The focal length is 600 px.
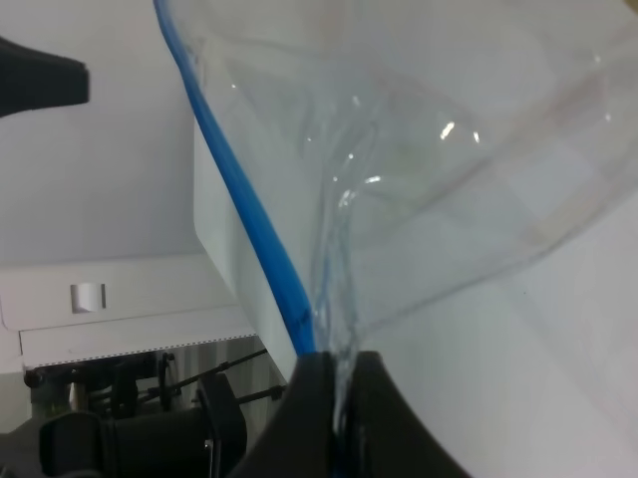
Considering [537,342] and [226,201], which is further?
[226,201]

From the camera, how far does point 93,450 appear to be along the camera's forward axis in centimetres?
56.5

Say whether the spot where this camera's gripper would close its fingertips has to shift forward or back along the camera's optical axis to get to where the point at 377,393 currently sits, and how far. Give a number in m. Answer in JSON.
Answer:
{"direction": "back", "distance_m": 0.022}

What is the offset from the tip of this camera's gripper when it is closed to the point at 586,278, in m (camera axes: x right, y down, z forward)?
(0.101, -0.017, 0.118)

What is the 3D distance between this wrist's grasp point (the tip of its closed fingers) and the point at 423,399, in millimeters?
246

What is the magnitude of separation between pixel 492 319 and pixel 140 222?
29.09 inches

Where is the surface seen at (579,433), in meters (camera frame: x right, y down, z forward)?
(0.106, 0.077, 0.246)

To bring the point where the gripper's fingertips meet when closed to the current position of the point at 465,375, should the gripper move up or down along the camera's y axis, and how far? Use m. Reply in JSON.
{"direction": "down", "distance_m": 0.039}

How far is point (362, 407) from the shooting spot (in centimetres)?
9.4

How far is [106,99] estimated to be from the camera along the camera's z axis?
0.784 meters

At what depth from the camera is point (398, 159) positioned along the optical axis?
36.8 cm

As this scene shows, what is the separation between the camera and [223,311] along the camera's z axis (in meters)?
1.725

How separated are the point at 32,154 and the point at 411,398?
2.154ft

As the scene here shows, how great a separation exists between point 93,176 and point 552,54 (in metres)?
0.737

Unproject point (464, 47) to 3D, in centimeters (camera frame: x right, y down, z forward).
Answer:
(7.3, -9.7, 29.9)

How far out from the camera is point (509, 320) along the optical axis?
281mm

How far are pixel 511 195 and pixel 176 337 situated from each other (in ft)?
5.055

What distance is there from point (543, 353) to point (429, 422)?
4.24 inches

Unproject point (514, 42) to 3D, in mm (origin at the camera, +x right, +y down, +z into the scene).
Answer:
(86, -87, 263)

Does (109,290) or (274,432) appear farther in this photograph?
(109,290)

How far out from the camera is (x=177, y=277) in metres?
1.614

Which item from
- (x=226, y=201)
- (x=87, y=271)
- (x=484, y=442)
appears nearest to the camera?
(x=484, y=442)

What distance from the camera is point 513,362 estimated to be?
27.9cm

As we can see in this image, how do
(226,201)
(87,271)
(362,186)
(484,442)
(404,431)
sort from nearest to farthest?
(404,431)
(484,442)
(362,186)
(226,201)
(87,271)

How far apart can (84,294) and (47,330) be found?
0.153 metres

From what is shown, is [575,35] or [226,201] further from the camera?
[226,201]

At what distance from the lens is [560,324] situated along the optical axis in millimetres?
251
